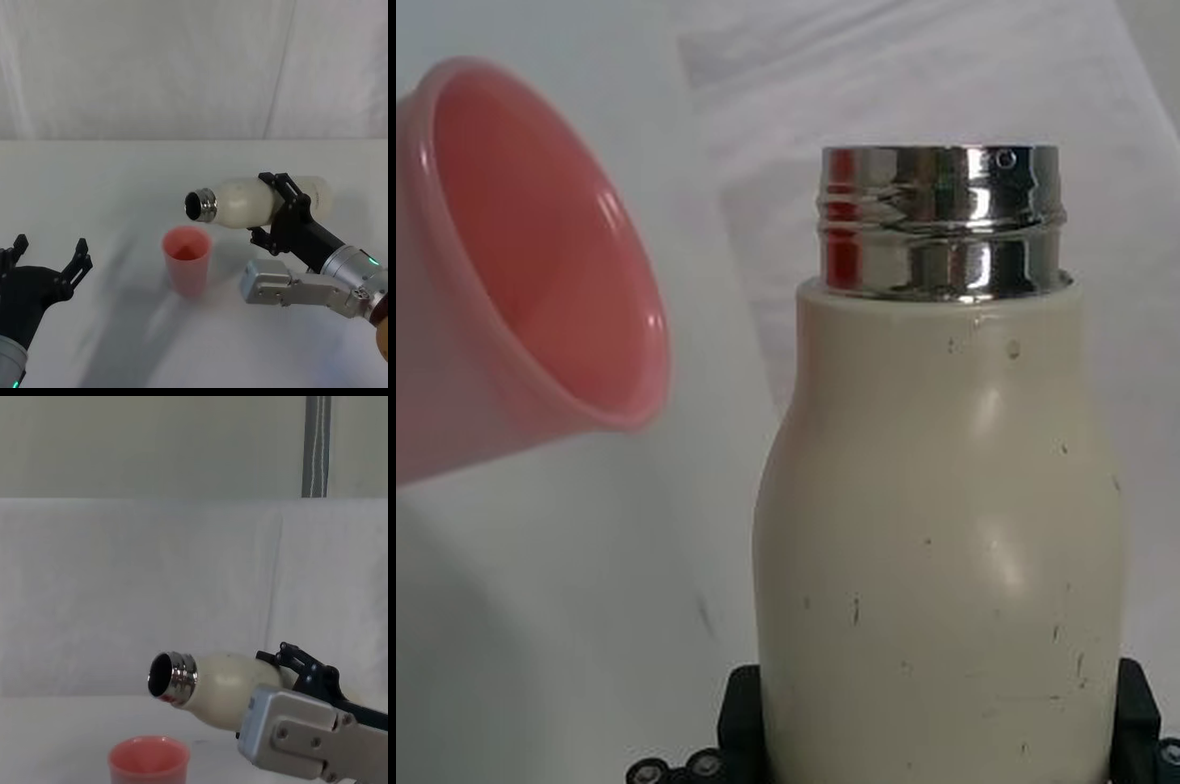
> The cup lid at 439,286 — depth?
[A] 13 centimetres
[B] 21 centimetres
[A]
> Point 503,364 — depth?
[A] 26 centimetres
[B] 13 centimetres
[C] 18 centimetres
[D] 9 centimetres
[B]
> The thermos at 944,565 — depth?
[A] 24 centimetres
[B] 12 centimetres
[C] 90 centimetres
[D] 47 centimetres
[B]
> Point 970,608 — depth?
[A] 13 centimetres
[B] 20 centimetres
[A]
